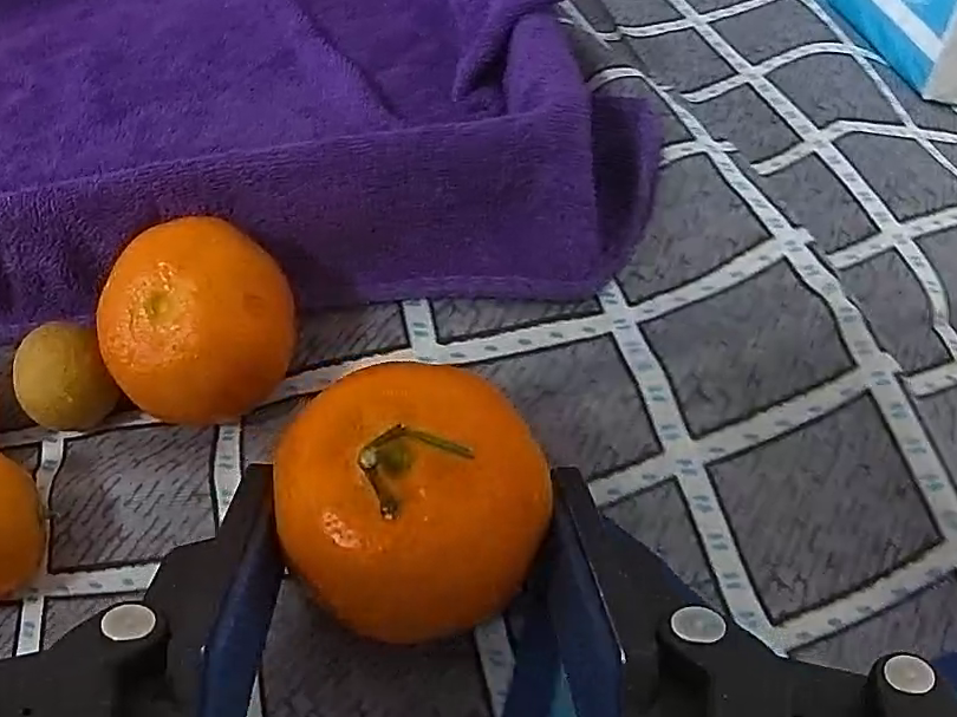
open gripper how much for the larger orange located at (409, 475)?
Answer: 3.9cm
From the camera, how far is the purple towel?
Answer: 20.7cm
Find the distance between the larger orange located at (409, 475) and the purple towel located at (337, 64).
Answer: 14.7cm
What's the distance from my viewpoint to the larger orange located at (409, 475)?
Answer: 9.6cm
